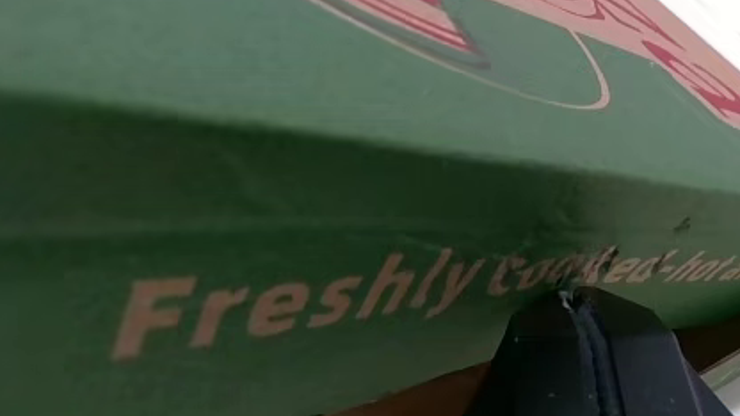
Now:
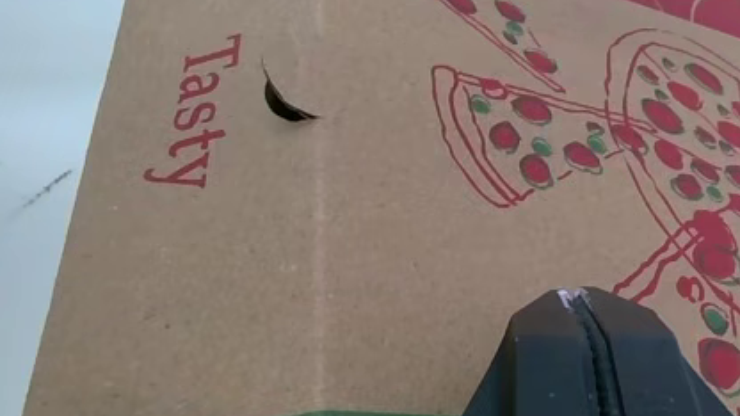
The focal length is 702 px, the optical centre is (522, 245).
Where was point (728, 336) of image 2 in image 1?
hidden
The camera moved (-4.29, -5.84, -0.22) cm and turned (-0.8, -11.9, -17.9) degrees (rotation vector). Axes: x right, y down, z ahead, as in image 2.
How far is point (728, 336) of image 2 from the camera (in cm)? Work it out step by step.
In image 1: hidden, so can't triangulate
Depth ~ 13.0 cm
